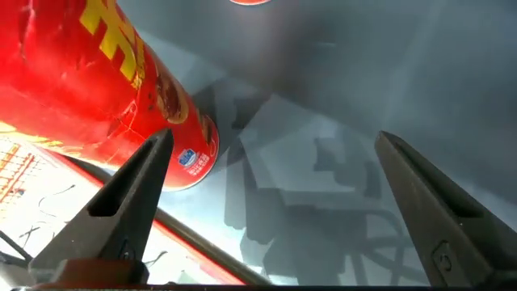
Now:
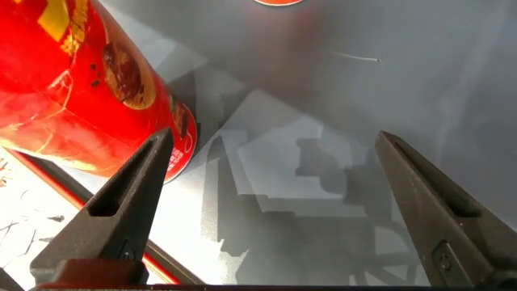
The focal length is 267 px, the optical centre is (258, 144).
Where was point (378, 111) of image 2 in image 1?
[384, 107]
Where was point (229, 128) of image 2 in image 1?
[248, 132]
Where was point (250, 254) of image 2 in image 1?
[274, 241]
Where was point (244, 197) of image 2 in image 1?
[267, 193]
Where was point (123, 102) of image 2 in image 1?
[167, 119]
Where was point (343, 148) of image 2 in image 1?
[354, 144]
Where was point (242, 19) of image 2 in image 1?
[253, 32]
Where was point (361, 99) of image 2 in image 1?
[368, 97]
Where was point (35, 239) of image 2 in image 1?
hidden
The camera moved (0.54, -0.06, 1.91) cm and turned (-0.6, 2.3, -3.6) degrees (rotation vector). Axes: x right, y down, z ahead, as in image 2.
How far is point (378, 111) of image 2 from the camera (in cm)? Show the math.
Match in image 1: (384, 107)
Lens distortion: small
Corrected for the turn = (384, 107) rotated by (0.6, -2.3, 3.6) degrees = (373, 112)
Shift in x = 373 - 378 = -5 px, too small to triangulate
Depth ~ 17.6 cm
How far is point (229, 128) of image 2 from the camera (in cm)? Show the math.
Match in image 1: (248, 132)
Lens distortion: small
Corrected for the turn = (248, 132) rotated by (0.6, -2.3, 3.6) degrees = (238, 128)
Shift in x = 238 - 229 = 9 px, too small to triangulate
Depth ~ 18.0 cm
